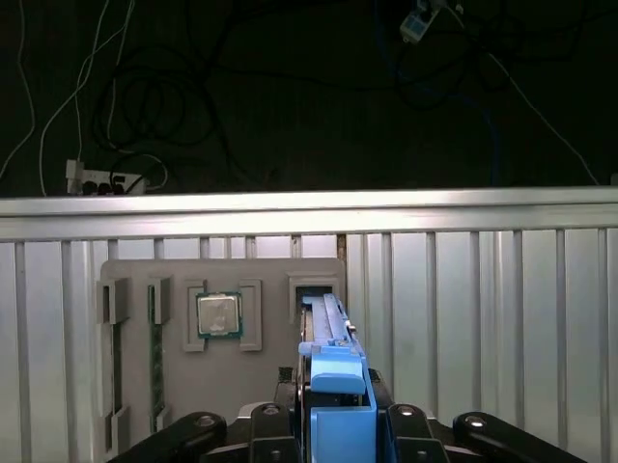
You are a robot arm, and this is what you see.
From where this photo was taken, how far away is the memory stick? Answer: I'd estimate 31.2 cm.
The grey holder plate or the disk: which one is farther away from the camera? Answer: The grey holder plate, I'd say.
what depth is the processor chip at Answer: Roughly 31.2 cm.
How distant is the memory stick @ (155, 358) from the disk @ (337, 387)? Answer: It's about 24.0 cm.
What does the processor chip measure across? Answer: 3.6 cm
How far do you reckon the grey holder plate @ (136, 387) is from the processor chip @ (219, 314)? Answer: About 9.7 cm, straight-line.
